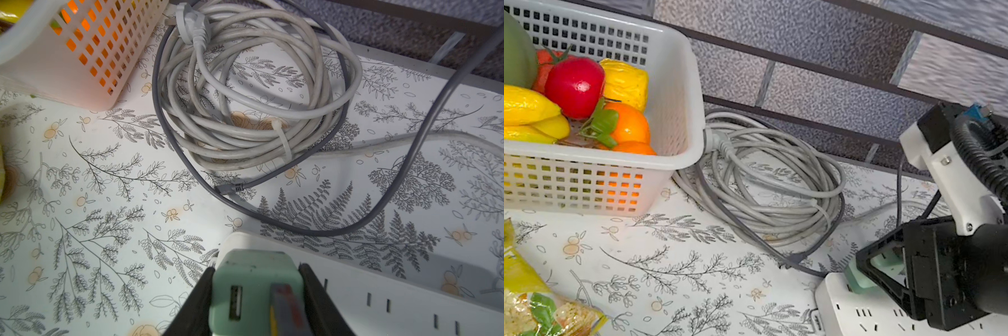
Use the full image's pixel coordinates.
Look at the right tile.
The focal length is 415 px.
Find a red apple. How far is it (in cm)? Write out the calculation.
Pixel: (576, 86)
Edge pixels: (564, 115), (584, 57)
Span in the image = √((584 − 564)² + (115 − 57)²) = 61 px
Actual span ≈ 6.0 cm
Distance = focal length × actual span ÷ span in the image = 415 × 6.0 ÷ 61 = 40.8 cm
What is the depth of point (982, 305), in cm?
27.9
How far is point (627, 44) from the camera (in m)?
0.529
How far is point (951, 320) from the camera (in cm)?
27.5
